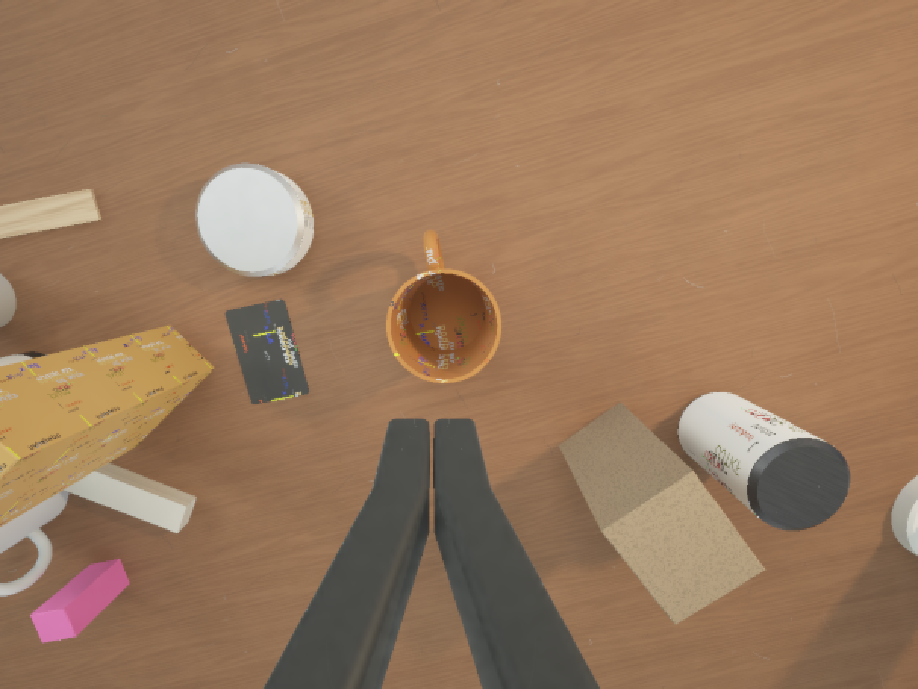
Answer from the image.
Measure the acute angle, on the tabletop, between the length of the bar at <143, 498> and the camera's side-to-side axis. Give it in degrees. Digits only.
23
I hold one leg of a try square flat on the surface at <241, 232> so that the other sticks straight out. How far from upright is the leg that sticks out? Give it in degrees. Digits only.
0
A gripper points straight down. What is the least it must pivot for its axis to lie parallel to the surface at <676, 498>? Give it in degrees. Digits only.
90
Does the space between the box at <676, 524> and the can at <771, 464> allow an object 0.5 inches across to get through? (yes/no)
Yes
